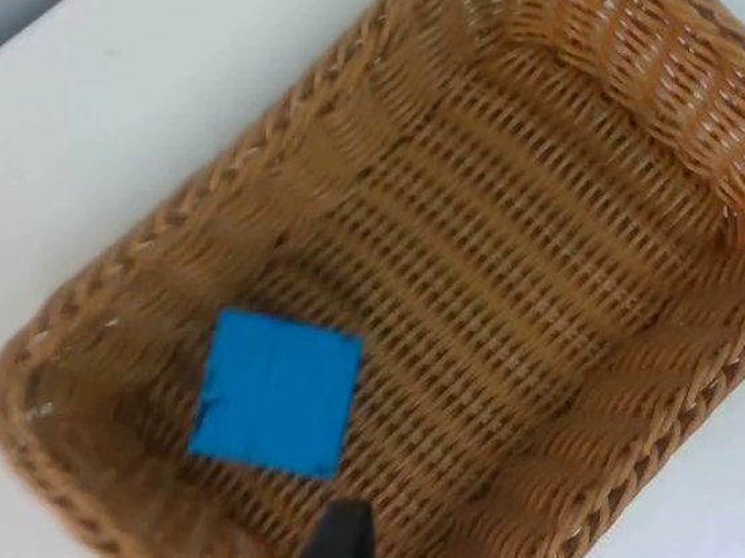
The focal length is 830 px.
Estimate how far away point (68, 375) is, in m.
0.29
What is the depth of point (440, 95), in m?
0.34
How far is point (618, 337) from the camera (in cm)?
33.8
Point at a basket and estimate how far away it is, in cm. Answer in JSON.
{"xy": [606, 159], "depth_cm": 34.4}
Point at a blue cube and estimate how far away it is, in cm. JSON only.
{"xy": [277, 393], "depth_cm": 27.4}
